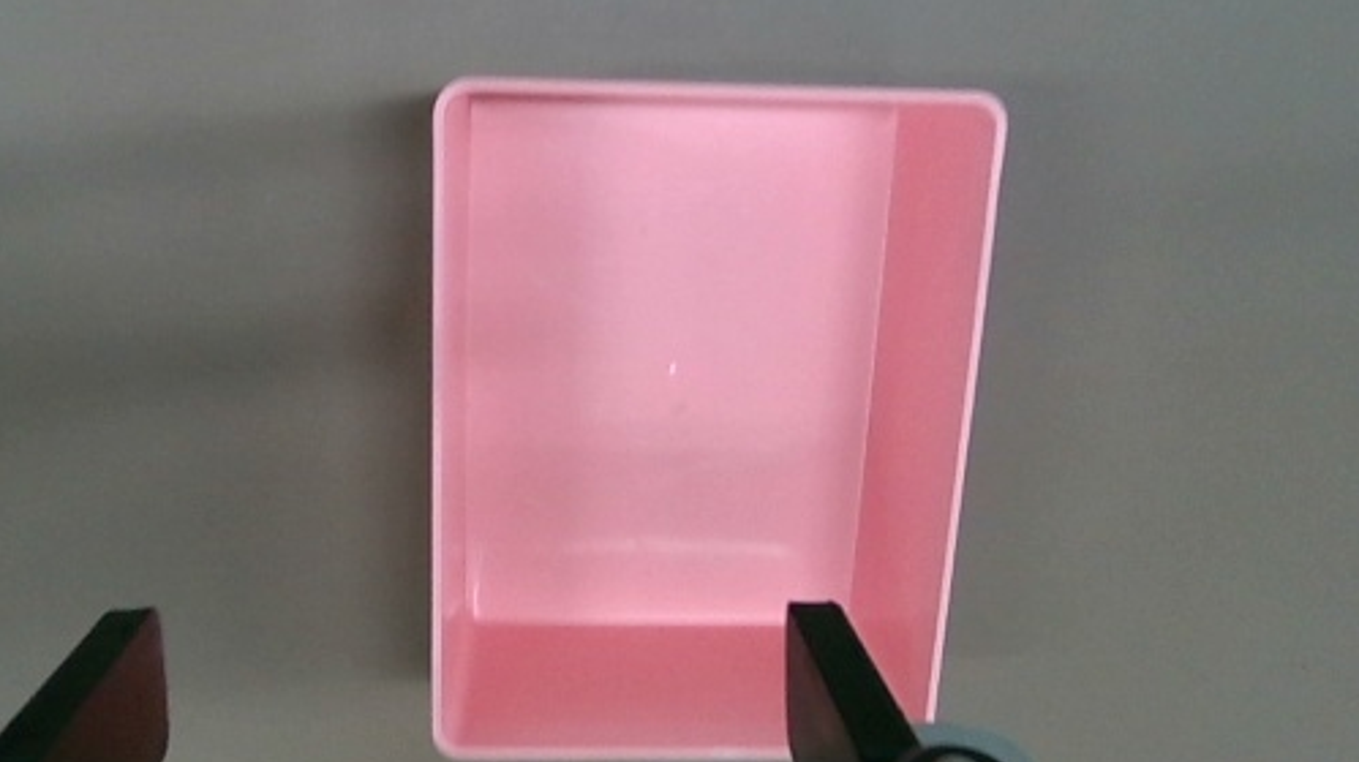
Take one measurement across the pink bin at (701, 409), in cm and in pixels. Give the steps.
True size ≈ 33.0 cm
Opposite edges: (716, 756), (720, 87)
Apparent size = √((720 - 716)² + (756 - 87)²) = 669 px
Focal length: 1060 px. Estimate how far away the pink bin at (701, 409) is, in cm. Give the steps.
Depth = focal length · true size / apparent size = 1060 · 33.0 / 669 = 52.3 cm
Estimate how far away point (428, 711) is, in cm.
60.6
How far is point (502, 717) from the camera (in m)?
0.524
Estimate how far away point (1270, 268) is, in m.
0.562
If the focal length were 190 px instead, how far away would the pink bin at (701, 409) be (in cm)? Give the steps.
Depth = focal length · true size / apparent size = 190 · 33.0 / 669 = 9.4 cm
